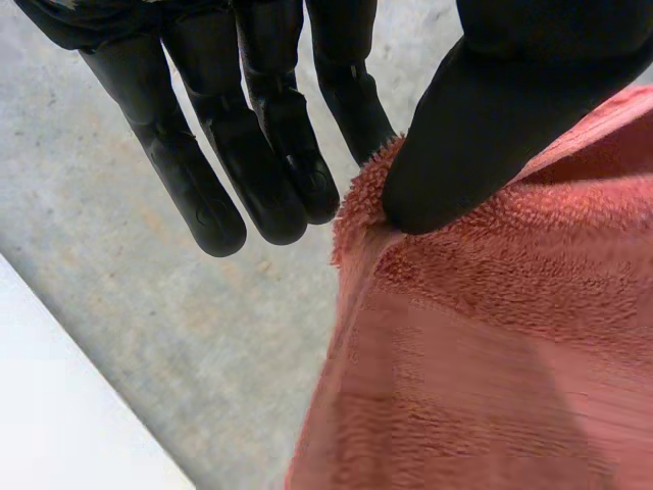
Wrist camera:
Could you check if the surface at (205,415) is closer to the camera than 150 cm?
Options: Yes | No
Yes

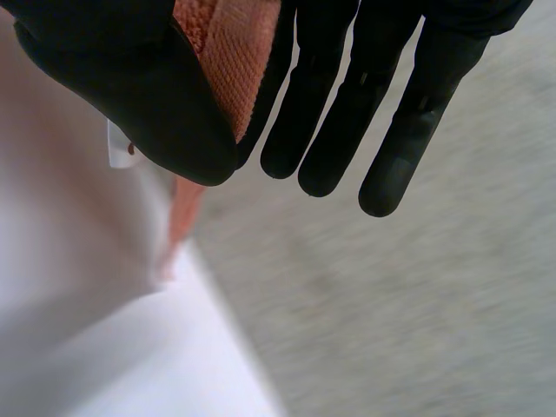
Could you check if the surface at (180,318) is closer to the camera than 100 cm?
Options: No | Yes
Yes

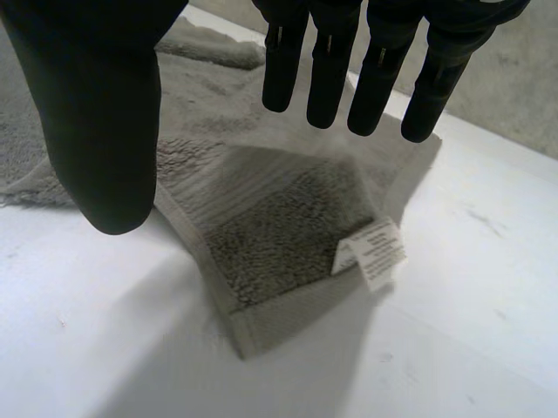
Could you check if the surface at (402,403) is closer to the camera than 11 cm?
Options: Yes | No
No

